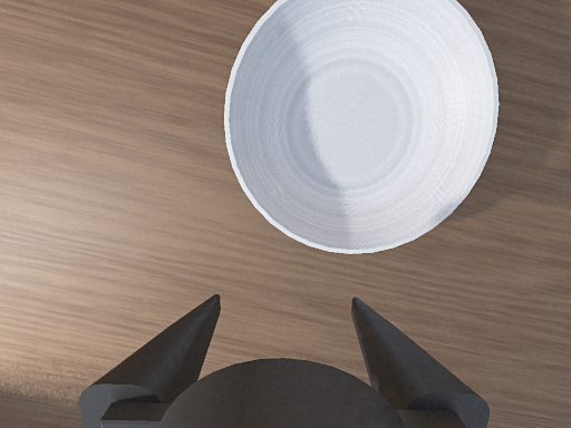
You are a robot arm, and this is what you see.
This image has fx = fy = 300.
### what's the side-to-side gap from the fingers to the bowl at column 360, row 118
Right 5.4 cm.

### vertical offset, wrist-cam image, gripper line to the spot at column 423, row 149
Up 6.8 cm.

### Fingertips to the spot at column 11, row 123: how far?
24.4 cm.

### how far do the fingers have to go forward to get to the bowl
10.5 cm.

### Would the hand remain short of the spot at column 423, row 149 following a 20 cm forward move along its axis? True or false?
False.

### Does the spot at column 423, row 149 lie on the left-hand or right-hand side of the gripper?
Right.

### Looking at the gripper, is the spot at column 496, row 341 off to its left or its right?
Right.

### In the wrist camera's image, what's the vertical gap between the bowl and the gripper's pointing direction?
Up 9.1 cm.

